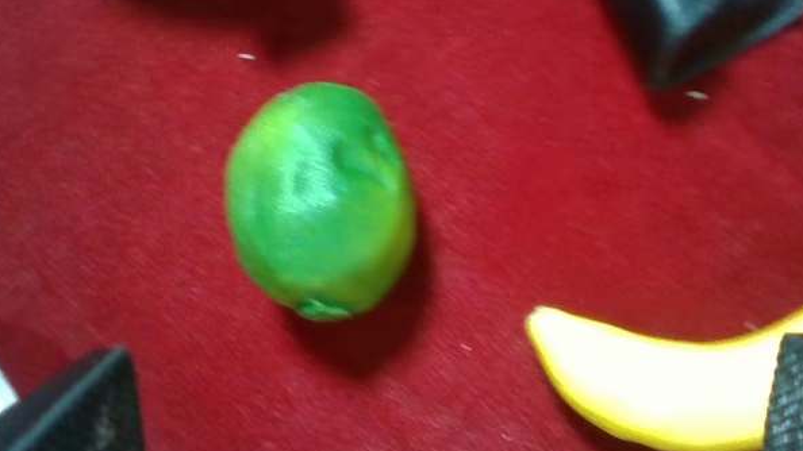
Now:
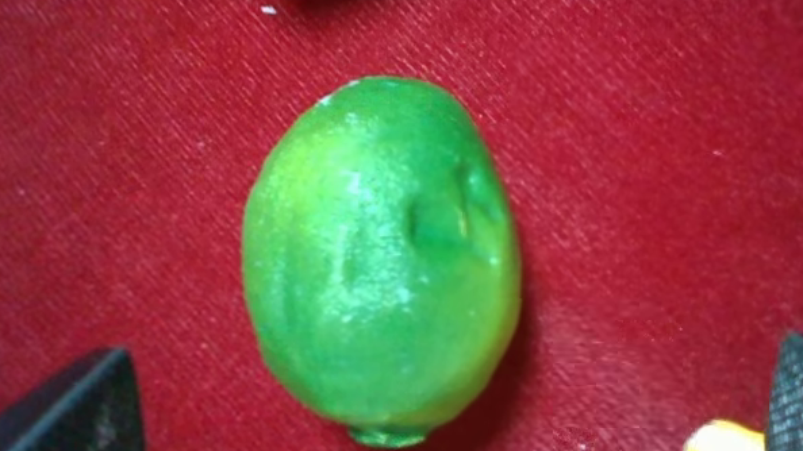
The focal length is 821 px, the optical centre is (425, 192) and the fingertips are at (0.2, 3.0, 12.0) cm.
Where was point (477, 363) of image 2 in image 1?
[382, 254]
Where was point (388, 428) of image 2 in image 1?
[323, 298]
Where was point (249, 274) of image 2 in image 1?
[231, 197]
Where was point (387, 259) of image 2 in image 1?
[321, 175]
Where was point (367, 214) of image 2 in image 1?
[308, 150]
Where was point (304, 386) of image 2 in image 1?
[266, 266]
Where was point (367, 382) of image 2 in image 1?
[307, 256]
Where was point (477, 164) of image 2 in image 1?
[380, 129]
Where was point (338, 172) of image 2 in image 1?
[290, 126]
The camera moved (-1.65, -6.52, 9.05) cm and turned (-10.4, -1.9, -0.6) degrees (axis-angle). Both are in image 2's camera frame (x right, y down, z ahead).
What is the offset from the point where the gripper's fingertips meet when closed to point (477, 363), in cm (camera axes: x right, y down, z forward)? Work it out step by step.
Same point in image 1: (382, 254)
Lens distortion: small
With the camera's turn undone = (382, 254) rotated by (10.4, 1.9, 0.6) degrees = (409, 104)
Disparity in y = 104 - 363 = -259 px
Pixels from centre = 104 - 192 = -88 px
Depth = (focal length * move down - pixels from centre * move ahead) / disparity = (821 * (-6.52) - (-88) * 9.05) / (-259) = (-5352.92 - (-796.4)) / (-259) = -4556.52 / (-259) = 17.6 cm
Right of the camera = (x - centre x) * depth / focal length = (477 - 425) * 17.6 / 821 = 1.1 cm
Down from the camera = (y - centre y) * depth / focal length = (363 - 192) * 17.6 / 821 = 3.7 cm
From the fingertips = (right, down, depth) - fingertips = (1.1, 3.7, 17.6) - (0.2, 3.0, 12.0) = (0.9, 0.7, 5.6) cm
Is that point where the fingertips would close? no
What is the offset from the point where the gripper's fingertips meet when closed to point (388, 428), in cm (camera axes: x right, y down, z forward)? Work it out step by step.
Same point in image 1: (323, 298)
Lens distortion: small
With the camera's turn undone = (323, 298) rotated by (10.4, 1.9, 0.6) degrees = (351, 147)
Disparity in y = 147 - 428 = -281 px
Pixels from centre = 147 - 192 = -45 px
Depth = (focal length * move down - pixels from centre * move ahead) / disparity = (821 * (-6.52) - (-45) * 9.05) / (-281) = (-5352.92 - (-407.25)) / (-281) = -4945.67 / (-281) = 17.6 cm
Right of the camera = (x - centre x) * depth / focal length = (388 - 425) * 17.6 / 821 = -0.8 cm
Down from the camera = (y - centre y) * depth / focal length = (428 - 192) * 17.6 / 821 = 5.1 cm
From the fingertips = (right, down, depth) - fingertips = (-0.8, 5.1, 17.6) - (0.2, 3.0, 12.0) = (-1.0, 2.1, 5.6) cm
Is that point where the fingertips would close? no
